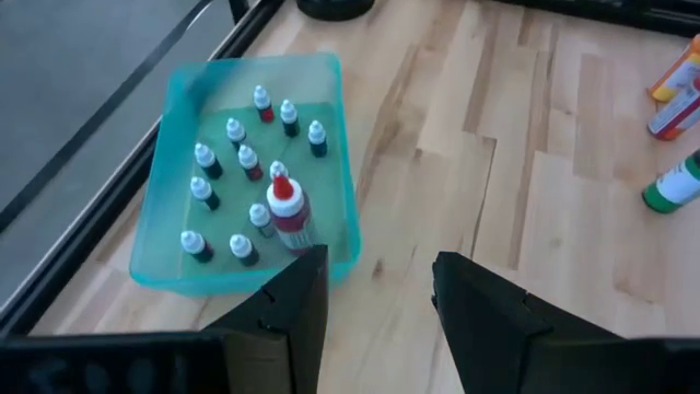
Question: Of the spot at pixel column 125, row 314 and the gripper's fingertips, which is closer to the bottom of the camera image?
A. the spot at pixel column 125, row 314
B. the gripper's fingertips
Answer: A

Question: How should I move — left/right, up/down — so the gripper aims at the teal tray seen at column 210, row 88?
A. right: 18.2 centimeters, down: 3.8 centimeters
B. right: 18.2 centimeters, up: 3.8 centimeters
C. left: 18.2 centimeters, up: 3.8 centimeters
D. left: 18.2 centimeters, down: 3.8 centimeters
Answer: C

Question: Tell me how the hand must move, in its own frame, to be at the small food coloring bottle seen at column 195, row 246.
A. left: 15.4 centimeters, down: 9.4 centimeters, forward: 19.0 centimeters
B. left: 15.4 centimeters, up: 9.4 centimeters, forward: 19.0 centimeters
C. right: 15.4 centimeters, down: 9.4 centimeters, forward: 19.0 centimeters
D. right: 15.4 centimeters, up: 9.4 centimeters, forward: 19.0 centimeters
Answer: A

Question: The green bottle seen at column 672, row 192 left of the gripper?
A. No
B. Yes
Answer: A

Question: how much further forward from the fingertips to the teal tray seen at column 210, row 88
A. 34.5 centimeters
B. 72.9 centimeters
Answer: A

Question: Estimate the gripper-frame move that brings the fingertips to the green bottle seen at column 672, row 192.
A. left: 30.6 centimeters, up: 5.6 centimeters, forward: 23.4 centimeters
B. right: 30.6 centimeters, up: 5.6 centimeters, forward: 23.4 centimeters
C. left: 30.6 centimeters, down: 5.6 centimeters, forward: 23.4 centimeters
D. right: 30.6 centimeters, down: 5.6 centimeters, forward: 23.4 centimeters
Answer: D

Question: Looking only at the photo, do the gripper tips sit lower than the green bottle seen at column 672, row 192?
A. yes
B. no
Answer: A

